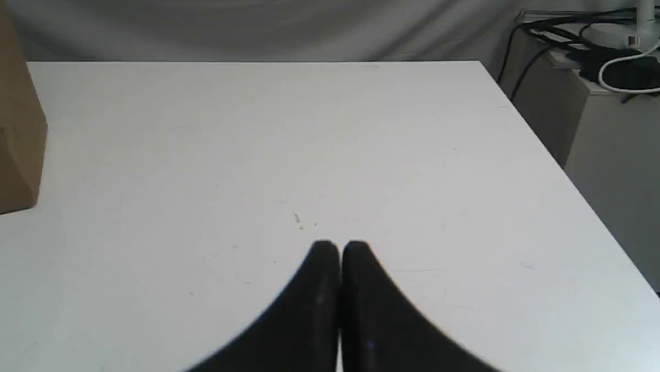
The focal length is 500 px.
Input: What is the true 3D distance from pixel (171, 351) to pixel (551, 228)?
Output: 308 millimetres
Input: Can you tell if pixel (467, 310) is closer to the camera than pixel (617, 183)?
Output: yes
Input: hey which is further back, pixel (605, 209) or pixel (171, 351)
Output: pixel (605, 209)
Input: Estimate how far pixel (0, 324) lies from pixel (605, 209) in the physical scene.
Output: 1206 millimetres
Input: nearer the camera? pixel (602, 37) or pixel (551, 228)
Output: pixel (551, 228)
